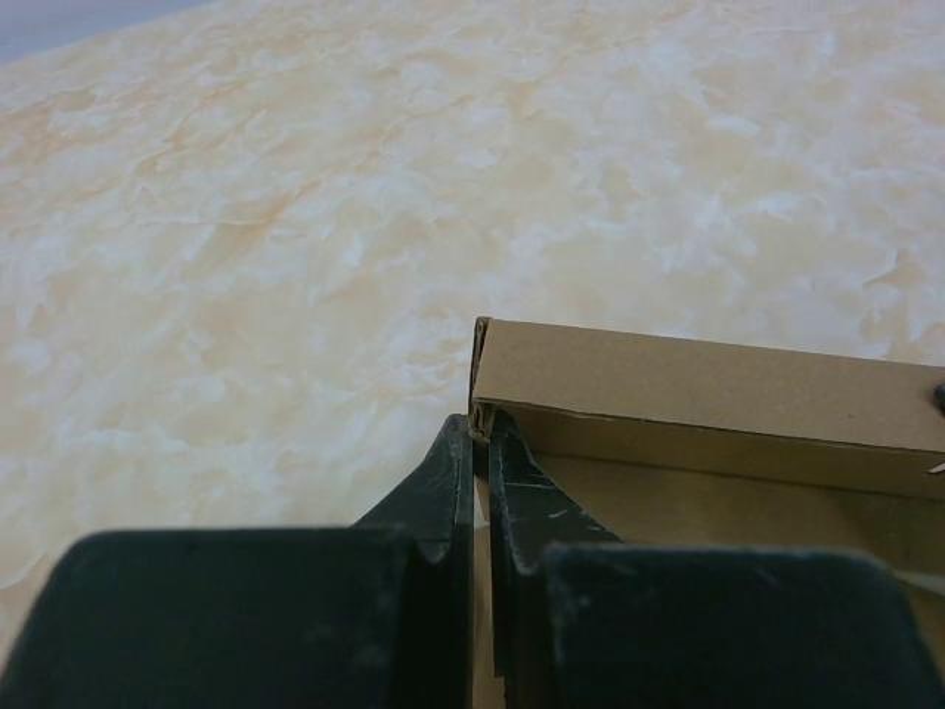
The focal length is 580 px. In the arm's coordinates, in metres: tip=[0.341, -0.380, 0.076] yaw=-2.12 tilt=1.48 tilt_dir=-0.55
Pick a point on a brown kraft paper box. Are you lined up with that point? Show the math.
Brown kraft paper box: at (687, 442)
Spot straight below the gripper: (483, 429)
Error right in the picture ~ 0.054 m
Error up in the picture ~ -0.001 m
Picture right, in the arm's axes = (cos(yaw), sin(yaw)) = (cos(-2.12), sin(-2.12)) = (-0.522, -0.853)
Picture up, in the arm's axes = (-sin(yaw), cos(yaw)) = (0.853, -0.522)
Move = error right * picture right + error up * picture up = 0.054 * (-0.522, -0.853) + (-0.001) * (0.853, -0.522) = (-0.029, -0.046) m
New position = tip + move = (0.341, -0.380) + (-0.029, -0.046) = (0.312, -0.426) m
Distance to move = sqrt((-0.029)**2 + (-0.046)**2) = 0.054 m
Lined up (within 0.02 m)? 0.054 >= 0.02, so no
